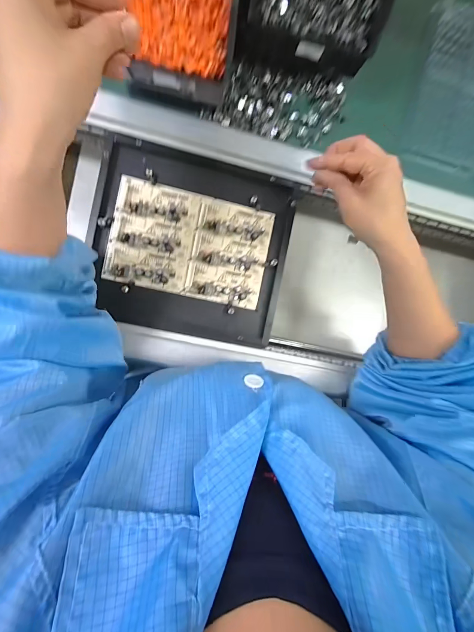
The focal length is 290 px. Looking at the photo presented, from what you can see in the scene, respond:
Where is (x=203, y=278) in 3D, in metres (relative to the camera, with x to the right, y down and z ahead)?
(-0.046, -0.051, 0.396)

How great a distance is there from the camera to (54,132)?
0.646ft

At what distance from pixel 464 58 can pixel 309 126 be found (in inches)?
9.66

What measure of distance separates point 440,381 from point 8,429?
0.39m

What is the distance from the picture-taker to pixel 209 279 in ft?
1.30

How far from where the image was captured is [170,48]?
316 mm

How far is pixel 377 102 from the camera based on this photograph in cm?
42.1

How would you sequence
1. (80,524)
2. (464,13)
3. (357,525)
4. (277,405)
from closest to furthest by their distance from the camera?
(80,524) → (357,525) → (277,405) → (464,13)

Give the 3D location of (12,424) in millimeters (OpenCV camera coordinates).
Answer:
(-163, 78, 208)

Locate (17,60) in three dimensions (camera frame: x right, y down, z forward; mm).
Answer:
(-131, -153, 172)

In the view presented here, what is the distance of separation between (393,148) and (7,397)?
558 mm

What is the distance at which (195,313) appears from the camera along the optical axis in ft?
1.32

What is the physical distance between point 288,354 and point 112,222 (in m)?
0.30

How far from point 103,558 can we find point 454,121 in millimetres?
633

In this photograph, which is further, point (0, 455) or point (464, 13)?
point (464, 13)

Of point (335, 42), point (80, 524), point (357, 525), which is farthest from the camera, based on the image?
point (335, 42)

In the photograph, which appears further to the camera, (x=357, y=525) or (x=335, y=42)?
(x=335, y=42)

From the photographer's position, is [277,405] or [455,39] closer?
[277,405]

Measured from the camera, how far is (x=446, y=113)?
0.42m

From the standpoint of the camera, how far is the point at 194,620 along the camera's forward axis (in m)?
0.14

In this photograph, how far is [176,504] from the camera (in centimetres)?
19.3

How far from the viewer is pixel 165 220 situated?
38.5cm

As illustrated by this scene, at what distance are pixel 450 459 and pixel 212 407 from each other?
0.22m
